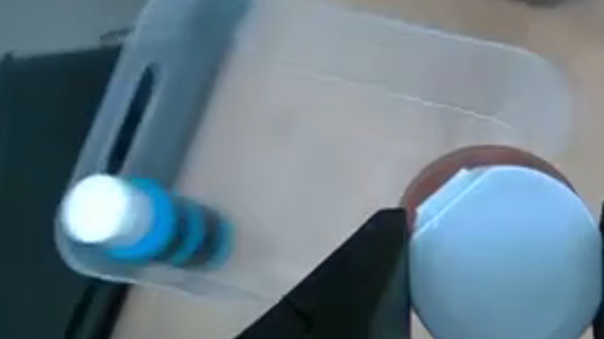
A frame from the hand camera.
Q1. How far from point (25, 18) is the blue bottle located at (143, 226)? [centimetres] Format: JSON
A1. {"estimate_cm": 111.3}

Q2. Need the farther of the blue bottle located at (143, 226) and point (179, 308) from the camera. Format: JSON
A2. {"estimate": "point (179, 308)"}

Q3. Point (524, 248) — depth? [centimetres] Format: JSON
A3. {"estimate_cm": 9.5}

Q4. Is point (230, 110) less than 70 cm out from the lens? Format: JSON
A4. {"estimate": true}

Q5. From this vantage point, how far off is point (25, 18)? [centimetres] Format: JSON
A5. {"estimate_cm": 130.2}

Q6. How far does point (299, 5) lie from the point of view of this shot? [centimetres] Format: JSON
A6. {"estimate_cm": 40.9}

